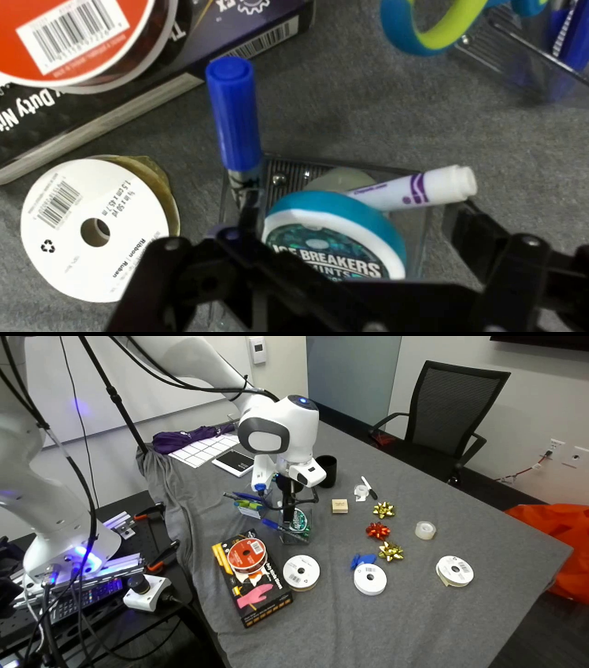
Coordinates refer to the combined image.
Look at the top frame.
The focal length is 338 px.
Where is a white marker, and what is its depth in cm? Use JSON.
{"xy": [404, 191], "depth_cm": 14.6}
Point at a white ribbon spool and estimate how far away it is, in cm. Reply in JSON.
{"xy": [69, 230], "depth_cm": 22.5}
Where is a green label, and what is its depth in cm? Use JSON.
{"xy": [322, 244], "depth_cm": 15.3}
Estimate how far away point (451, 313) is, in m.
0.086
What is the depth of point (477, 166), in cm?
23.4
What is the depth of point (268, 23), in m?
0.167
